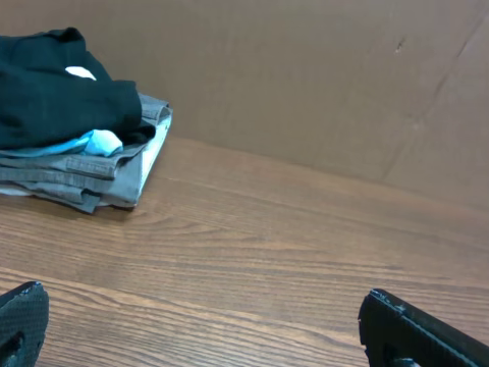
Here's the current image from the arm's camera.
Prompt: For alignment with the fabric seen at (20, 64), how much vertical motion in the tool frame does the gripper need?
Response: Approximately 3.0 cm up.

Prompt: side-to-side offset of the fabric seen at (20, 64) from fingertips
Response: Roughly 21.0 cm left.

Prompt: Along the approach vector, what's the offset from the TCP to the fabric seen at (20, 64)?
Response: Estimated 32.0 cm.

